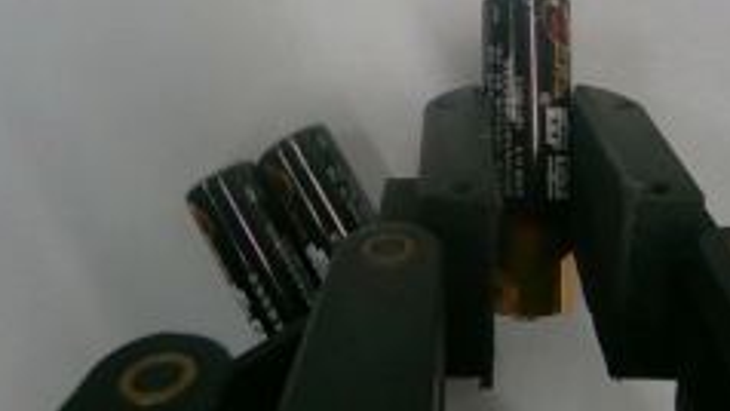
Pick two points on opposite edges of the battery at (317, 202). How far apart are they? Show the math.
True size: about 1.4 cm
Opposite edges: (280, 223), (355, 181)
Size in pixels = sqrt((355 - 280)^2 + (223 - 181)^2) = 86 px
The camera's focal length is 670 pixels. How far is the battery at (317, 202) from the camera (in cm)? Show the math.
Depth = focal length * true size / size in pixels = 670 * 1.4 / 86 = 10.9 cm
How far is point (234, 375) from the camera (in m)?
0.060
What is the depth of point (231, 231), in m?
0.113
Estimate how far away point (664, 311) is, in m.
0.075
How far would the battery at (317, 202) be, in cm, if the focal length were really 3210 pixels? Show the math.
Depth = focal length * true size / size in pixels = 3210 * 1.4 / 86 = 52.3 cm
